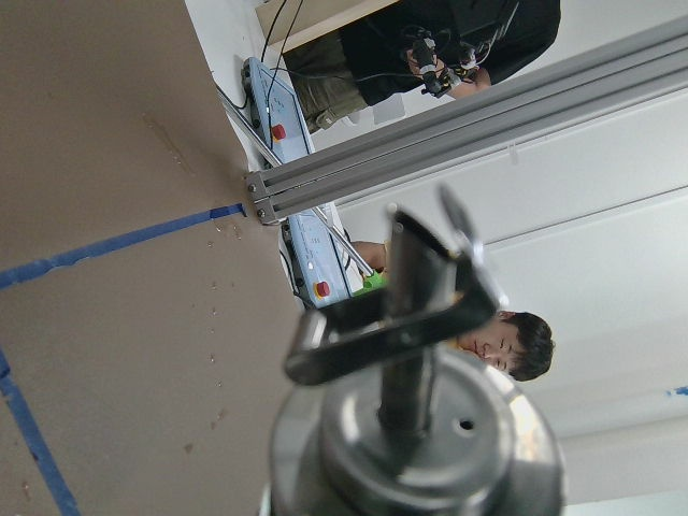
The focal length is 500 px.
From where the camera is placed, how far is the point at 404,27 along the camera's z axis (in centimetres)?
140.1

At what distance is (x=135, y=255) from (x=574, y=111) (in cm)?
44.0

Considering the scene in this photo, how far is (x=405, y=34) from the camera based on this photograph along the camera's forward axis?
1413mm

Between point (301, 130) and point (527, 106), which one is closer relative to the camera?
point (527, 106)

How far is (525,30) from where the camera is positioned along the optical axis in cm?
141.0

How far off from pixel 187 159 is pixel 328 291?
18.91 inches

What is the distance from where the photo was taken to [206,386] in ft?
1.437

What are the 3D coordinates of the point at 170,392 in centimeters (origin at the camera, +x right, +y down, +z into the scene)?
(-13.8, 10.8, 39.2)

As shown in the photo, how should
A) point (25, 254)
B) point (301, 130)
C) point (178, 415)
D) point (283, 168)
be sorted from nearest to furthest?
point (25, 254)
point (178, 415)
point (283, 168)
point (301, 130)

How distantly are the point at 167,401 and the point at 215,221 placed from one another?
210 mm

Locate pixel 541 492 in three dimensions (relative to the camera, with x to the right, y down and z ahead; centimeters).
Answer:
(6.0, 7.2, 15.1)

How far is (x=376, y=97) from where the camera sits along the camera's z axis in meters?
1.602

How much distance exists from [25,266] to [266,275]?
0.316 metres

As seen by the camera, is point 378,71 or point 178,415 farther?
point 378,71

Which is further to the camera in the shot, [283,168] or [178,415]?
[283,168]

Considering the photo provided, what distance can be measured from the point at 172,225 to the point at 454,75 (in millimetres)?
1040

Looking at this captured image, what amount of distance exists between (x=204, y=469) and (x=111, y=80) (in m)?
0.343

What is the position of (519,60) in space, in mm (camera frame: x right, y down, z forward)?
(512, -574, 1457)

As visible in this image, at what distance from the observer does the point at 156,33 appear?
531mm

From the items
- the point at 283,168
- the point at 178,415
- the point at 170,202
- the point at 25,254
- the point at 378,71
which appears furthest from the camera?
the point at 378,71

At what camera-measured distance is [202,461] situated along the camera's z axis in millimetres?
403

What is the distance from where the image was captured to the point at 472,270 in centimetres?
14.4

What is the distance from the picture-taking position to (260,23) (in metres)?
1.214
